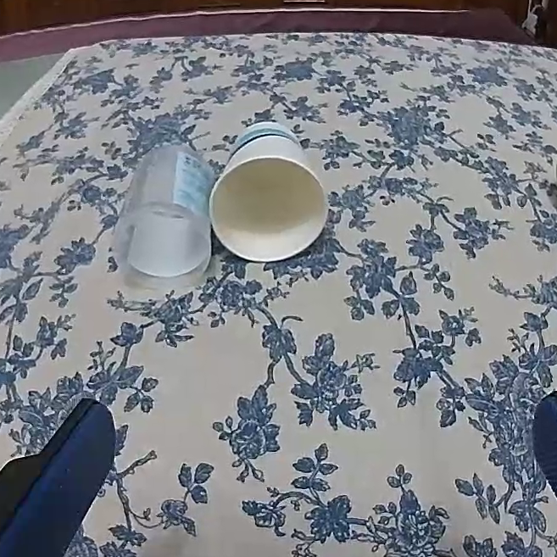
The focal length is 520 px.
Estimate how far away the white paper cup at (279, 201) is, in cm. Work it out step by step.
Physical size ≈ 7.0 cm
Endpoints: (223, 170), (325, 226)
Apparent size = sqrt((325 - 223)^2 + (226 - 170)^2) = 116 px
Depth = focal length * physical size / apparent size = 520 * 7.0 / 116 = 31.4 cm
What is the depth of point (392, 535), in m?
0.196
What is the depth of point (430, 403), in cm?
24.8
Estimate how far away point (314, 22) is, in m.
1.093
